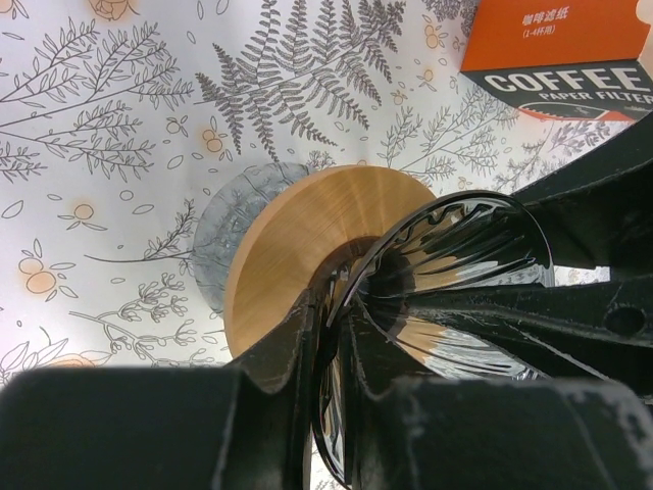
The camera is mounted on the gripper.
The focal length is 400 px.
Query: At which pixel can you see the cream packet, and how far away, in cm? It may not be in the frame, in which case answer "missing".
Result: missing
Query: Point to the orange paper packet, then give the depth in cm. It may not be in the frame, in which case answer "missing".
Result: (556, 51), 24.9 cm
